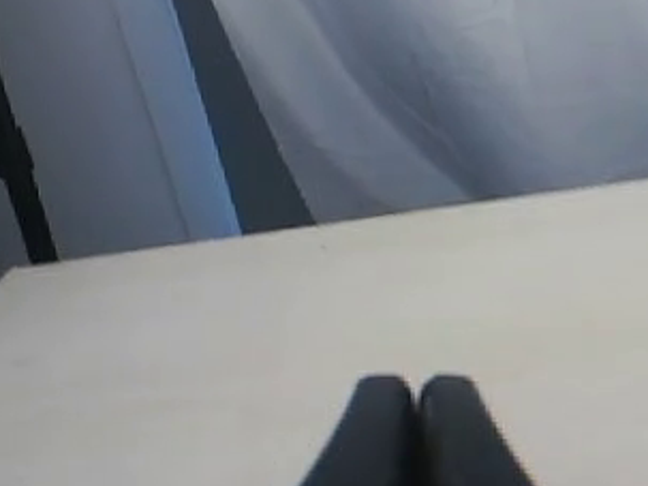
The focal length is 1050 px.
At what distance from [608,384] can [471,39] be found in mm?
417

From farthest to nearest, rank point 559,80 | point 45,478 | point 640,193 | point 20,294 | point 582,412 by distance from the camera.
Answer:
point 559,80
point 20,294
point 640,193
point 45,478
point 582,412

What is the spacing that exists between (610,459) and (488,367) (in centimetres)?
9.8

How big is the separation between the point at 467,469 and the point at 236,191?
1.019 m

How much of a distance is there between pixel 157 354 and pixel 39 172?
1.918ft

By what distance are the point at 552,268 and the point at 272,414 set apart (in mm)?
186

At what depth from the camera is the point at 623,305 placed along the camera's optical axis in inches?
21.86

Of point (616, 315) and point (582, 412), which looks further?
point (616, 315)

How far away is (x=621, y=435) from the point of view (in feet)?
1.519

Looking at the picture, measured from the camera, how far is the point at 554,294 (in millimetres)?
582

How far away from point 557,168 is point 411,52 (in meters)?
0.159

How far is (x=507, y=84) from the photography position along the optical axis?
2.800 feet

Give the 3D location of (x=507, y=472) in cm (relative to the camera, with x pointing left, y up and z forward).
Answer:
(-1.6, -2.0, 9.4)

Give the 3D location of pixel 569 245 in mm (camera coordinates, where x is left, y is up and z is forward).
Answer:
(-149, -2, 631)

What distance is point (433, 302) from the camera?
60.8 cm

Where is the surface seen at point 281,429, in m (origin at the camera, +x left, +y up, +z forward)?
(0.021, -0.091, 0.532)

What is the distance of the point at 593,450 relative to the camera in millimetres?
459

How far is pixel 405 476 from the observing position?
0.095 metres

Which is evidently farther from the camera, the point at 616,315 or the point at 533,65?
the point at 533,65

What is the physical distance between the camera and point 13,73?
110.7 centimetres

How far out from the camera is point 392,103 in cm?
96.3

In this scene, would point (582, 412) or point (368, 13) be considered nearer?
point (582, 412)

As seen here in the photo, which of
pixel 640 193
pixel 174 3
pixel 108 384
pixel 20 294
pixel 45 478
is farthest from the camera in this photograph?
pixel 174 3
